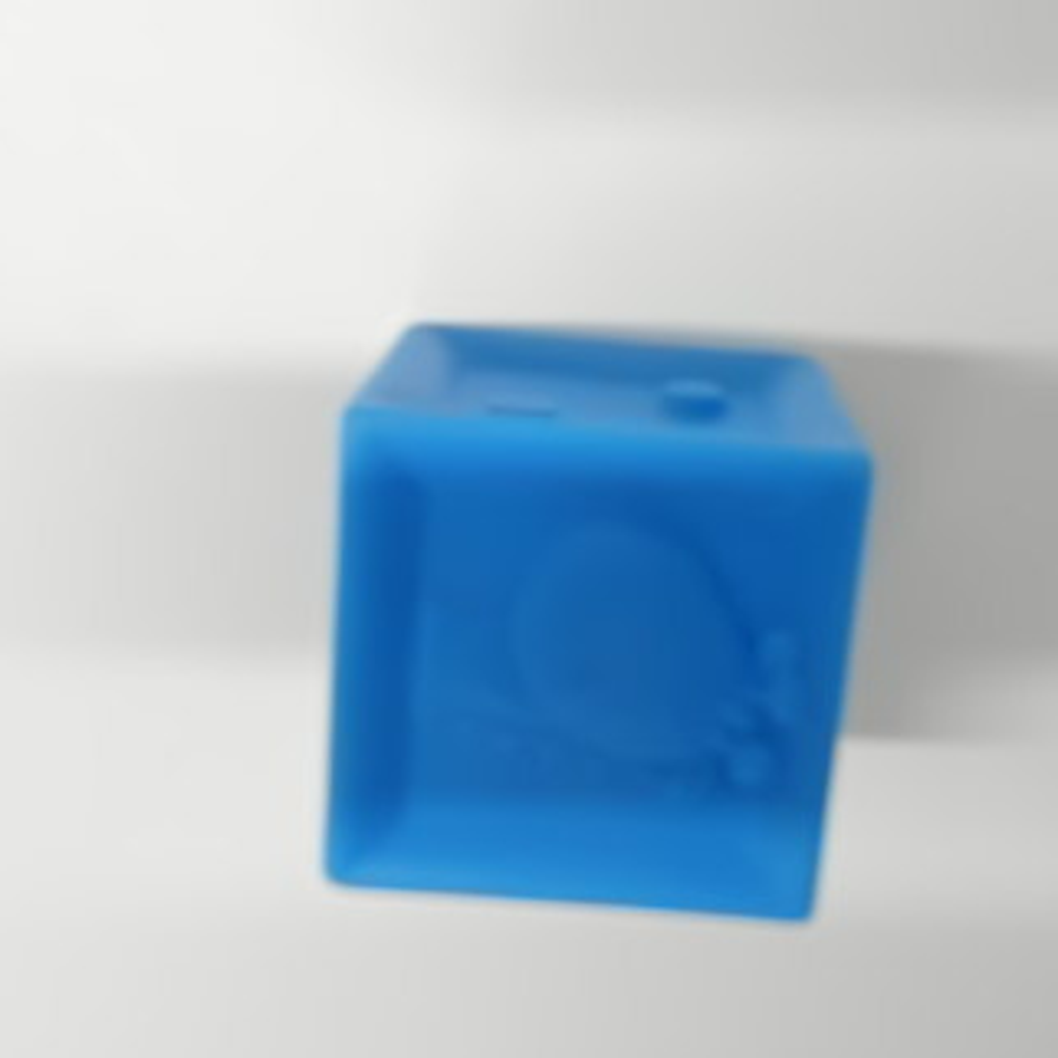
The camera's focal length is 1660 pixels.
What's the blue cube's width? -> 5.2 centimetres
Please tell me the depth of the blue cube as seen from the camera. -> 16.7 centimetres
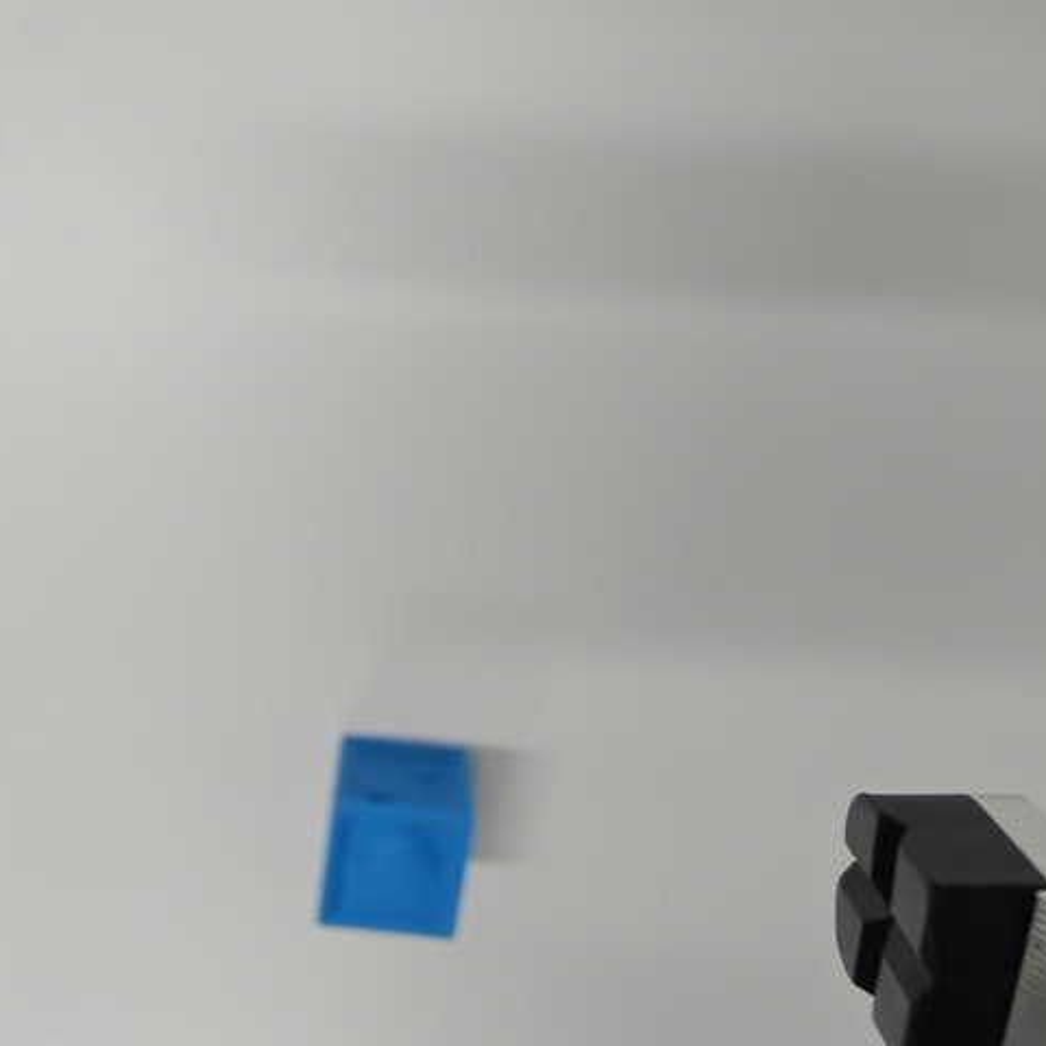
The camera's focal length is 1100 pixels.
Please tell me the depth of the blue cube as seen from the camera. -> 41.1 centimetres
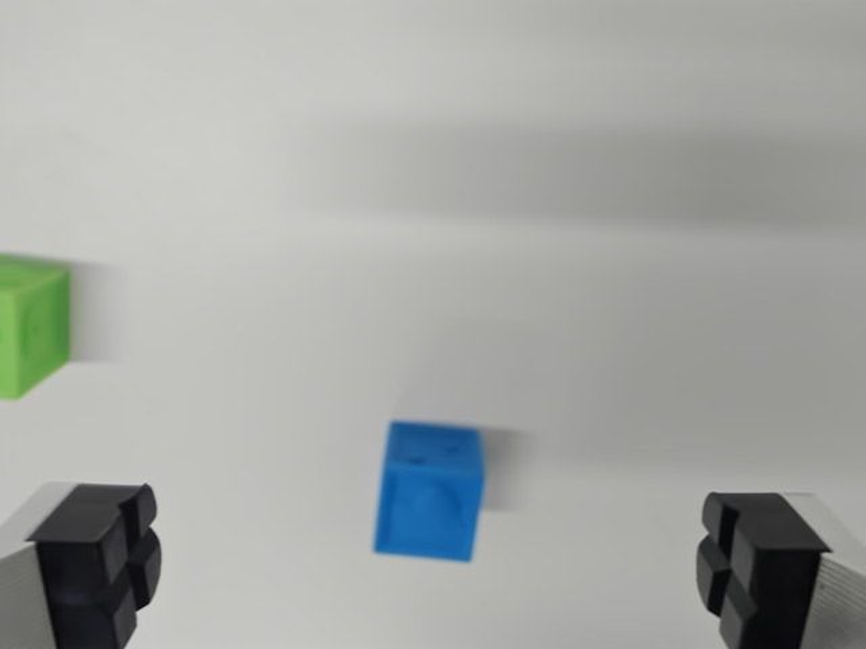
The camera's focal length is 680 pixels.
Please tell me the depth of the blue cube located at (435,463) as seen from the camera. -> 35.9 centimetres
